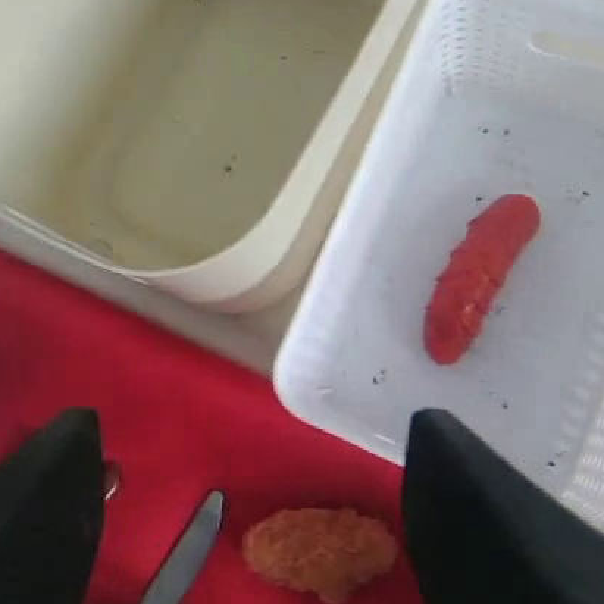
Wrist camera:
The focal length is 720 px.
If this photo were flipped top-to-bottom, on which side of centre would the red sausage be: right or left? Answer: right
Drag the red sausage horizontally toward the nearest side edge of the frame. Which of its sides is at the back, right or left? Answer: left
